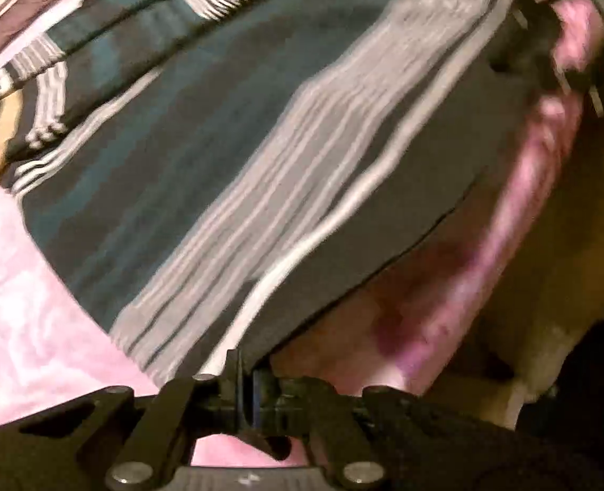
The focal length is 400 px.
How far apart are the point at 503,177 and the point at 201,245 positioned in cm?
20.5

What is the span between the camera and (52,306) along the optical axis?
249mm

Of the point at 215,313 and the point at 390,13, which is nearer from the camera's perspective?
the point at 215,313

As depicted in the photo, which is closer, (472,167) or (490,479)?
(490,479)

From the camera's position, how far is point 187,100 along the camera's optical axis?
0.306 m

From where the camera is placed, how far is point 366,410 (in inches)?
3.40

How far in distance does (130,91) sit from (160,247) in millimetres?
186

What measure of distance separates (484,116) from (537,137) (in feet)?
0.148

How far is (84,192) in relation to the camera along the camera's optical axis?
11.21 inches

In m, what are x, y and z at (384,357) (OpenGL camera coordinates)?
(0.047, -0.061, -0.212)

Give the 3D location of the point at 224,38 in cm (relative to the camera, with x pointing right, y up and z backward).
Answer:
(-6.8, 19.8, -33.4)

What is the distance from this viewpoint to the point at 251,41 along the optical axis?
1.064 feet

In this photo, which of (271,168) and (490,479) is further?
(271,168)

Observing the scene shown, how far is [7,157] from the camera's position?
0.321m

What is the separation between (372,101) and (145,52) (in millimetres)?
247

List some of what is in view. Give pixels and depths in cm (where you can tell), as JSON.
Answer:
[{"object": "brown floor", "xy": [578, 246]}, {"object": "dark garment", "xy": [207, 167], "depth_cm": 27.1}]

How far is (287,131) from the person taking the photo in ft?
0.886

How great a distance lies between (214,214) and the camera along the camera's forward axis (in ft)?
0.828
